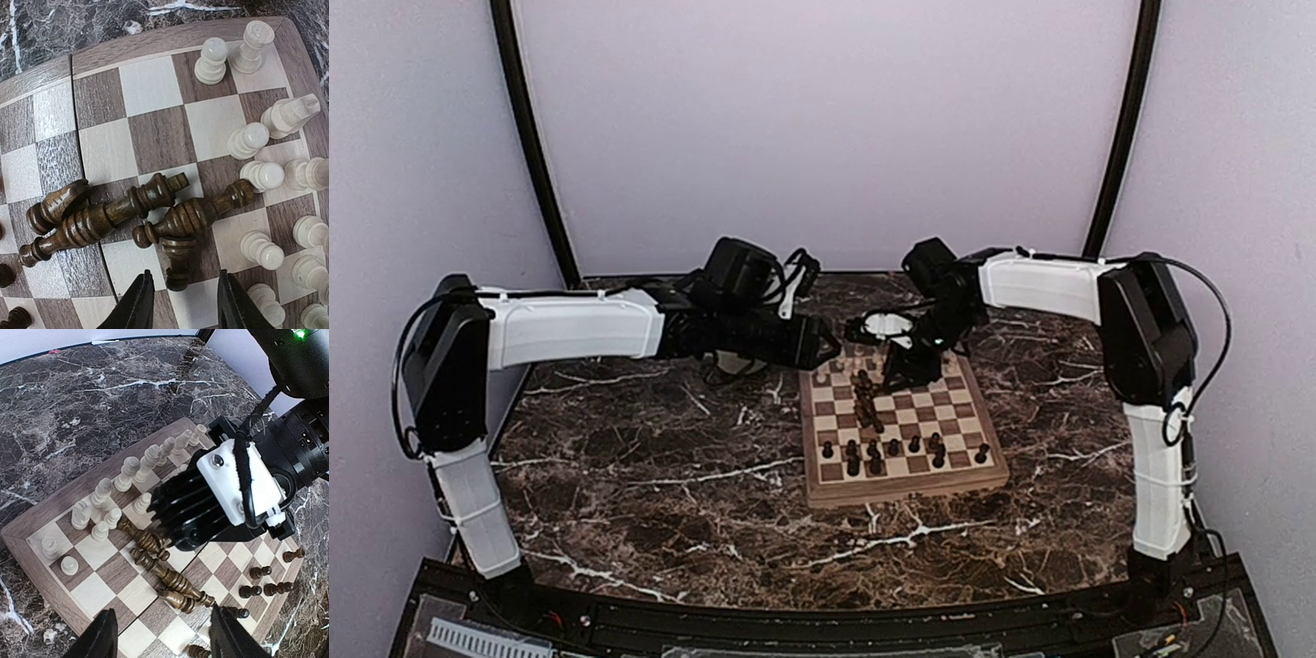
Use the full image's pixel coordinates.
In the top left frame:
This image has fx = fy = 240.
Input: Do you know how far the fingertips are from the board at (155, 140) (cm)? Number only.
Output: 7.0
